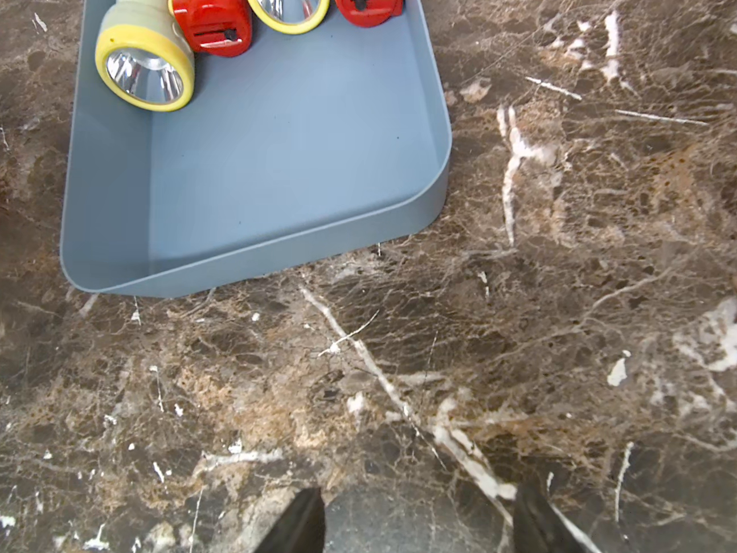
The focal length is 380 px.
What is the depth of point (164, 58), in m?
0.206
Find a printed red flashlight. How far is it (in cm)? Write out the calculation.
Location: (211, 10)
Edges: (169, 3), (248, 3)
Apparent size = 248 - 169 = 79 px
Actual size ~ 4.3 cm
Depth = focal length * actual size / apparent size = 380 * 4.3 / 79 = 20.7 cm
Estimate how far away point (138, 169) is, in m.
0.222
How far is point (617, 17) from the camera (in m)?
0.198
